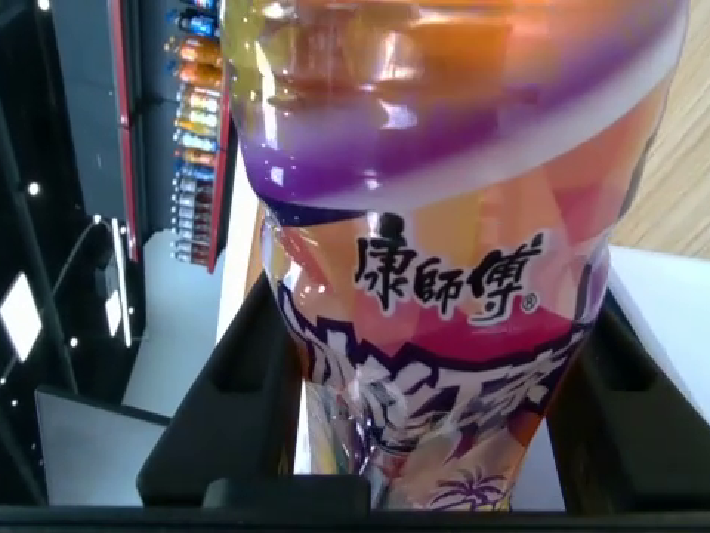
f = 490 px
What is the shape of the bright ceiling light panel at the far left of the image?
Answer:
The light panel appears as a four-sided, diamond-like shape.
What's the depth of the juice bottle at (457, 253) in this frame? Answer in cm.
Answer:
~6.4 cm
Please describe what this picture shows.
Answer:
A gripper with black fingers holds a drink bottle with a colourful label close to the camera, with a row of assorted bottles on a shelf in the background of an indoor space.
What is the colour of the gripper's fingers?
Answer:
The gripper's fingers are black.
